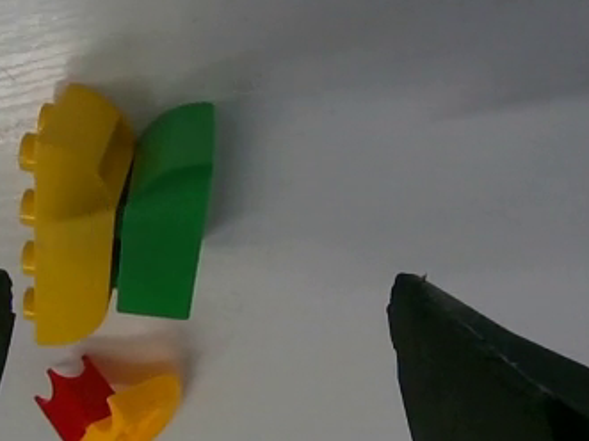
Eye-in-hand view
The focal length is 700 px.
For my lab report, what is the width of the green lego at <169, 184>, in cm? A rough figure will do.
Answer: My estimate is 2cm.
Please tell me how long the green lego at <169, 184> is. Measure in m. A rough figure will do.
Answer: Looks like 0.05m.
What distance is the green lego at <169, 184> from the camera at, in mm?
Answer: Approximately 160mm.
